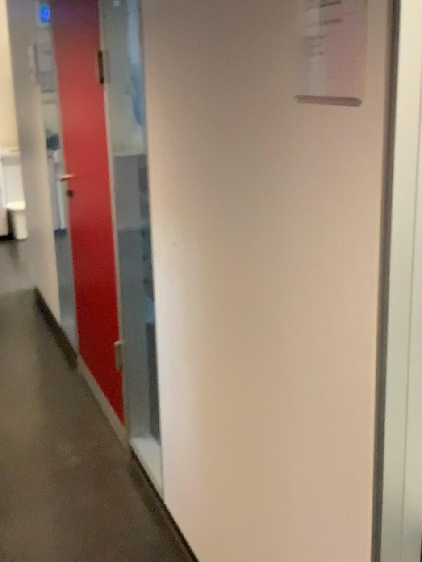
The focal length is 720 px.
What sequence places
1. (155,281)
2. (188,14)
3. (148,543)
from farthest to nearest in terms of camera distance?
(148,543) > (155,281) > (188,14)

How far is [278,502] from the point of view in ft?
5.18

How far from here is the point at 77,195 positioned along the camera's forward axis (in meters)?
3.10

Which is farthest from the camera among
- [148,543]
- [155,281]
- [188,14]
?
[148,543]

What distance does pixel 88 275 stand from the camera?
10.4ft

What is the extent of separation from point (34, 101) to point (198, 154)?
2.58 meters

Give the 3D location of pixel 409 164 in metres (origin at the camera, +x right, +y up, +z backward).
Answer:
(0.30, 0.18, -1.07)

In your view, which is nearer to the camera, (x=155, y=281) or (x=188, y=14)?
(x=188, y=14)

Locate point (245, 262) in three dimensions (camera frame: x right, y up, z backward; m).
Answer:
(0.08, 0.04, -1.58)

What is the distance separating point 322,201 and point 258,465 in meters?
0.71

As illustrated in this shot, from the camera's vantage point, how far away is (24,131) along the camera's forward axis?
13.8 feet

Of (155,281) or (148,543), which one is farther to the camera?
(148,543)

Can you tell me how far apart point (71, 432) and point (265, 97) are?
2.26 m

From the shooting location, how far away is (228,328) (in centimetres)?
172

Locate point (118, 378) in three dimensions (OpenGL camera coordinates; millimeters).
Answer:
(-386, -408, -3046)

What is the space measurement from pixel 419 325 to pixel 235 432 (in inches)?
29.0

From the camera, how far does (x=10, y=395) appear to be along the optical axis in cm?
364

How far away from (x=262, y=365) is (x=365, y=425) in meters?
0.39

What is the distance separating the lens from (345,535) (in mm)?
1301

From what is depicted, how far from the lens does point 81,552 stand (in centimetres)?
244

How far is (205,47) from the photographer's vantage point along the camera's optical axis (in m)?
1.64

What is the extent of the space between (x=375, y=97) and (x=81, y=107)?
2.00 metres
